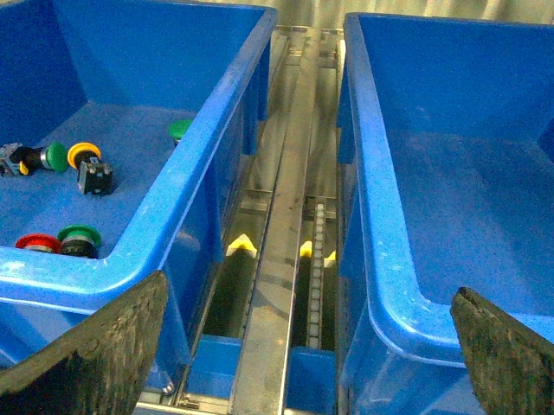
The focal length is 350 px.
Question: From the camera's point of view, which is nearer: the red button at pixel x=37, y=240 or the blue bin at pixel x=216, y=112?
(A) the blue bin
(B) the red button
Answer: (A) the blue bin

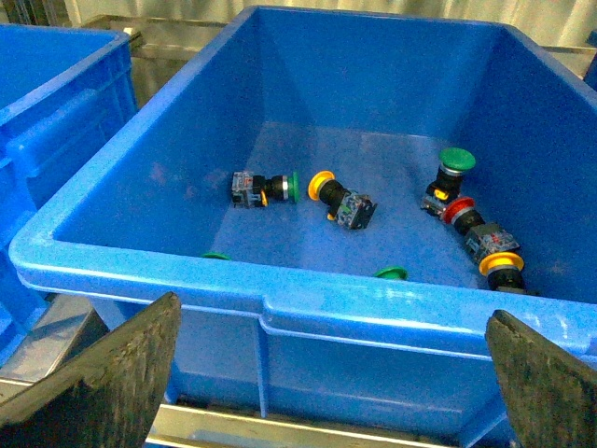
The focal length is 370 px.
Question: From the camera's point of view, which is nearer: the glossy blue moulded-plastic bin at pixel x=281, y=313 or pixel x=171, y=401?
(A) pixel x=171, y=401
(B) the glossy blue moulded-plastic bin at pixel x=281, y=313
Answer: (B) the glossy blue moulded-plastic bin at pixel x=281, y=313

